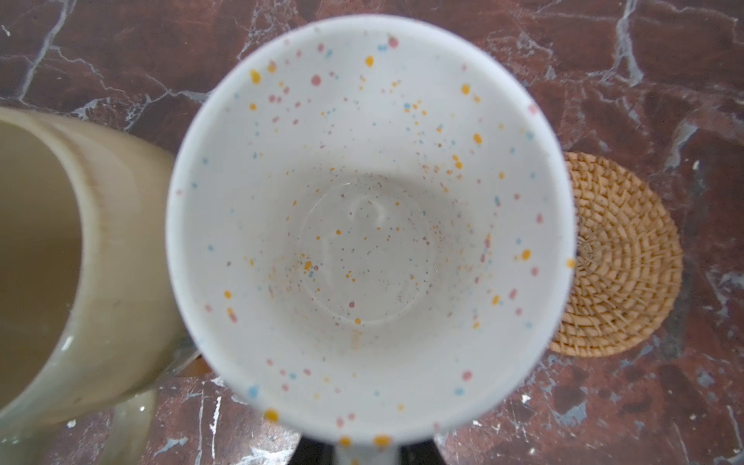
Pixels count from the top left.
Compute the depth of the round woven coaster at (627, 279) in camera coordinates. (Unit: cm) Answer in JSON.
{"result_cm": 14.4}
